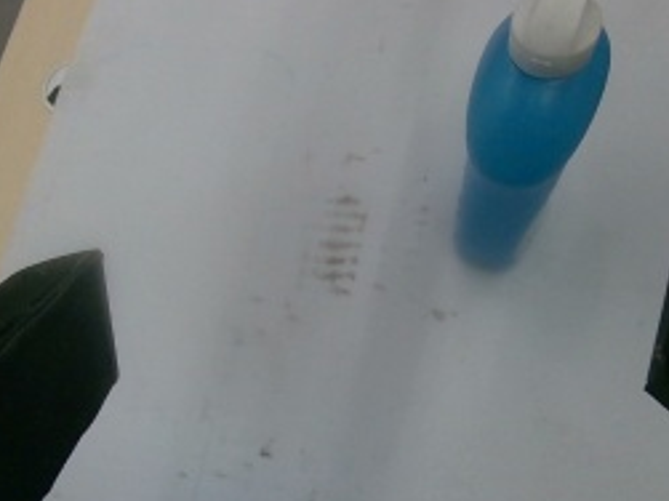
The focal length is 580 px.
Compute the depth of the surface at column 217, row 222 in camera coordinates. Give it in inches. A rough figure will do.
17 in.
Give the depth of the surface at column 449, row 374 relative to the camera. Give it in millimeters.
367 mm.
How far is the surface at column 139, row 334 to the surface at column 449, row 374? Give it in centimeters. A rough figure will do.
22 cm.
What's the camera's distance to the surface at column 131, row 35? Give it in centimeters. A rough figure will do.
49 cm.
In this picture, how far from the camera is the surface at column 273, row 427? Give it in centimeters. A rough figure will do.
37 cm.
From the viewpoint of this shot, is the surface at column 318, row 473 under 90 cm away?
Yes.
